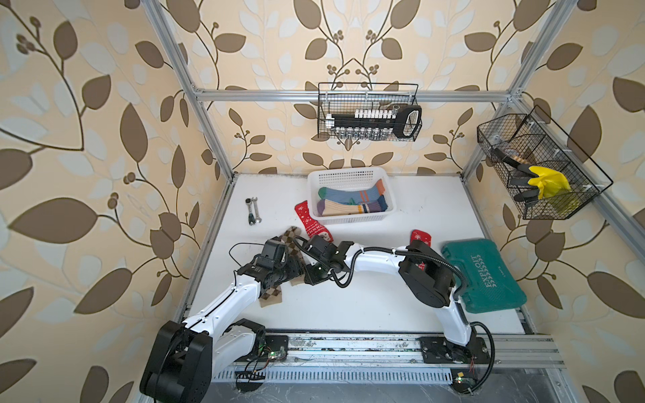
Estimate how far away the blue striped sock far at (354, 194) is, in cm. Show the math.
Edge pixels: (322, 198), (385, 189)
Actual span ≈ 28.2 cm
Span in the image = √((385 - 322)² + (198 - 189)²) = 64 px
Focal length ≈ 250 px
Depth = focal length · actual span / span in the image = 250 · 28.2 / 64 = 110.2 cm
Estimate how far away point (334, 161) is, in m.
1.206
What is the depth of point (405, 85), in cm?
92.0
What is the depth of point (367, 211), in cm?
106.3
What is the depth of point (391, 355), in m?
0.743
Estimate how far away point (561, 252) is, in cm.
74.7
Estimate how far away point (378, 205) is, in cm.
107.3
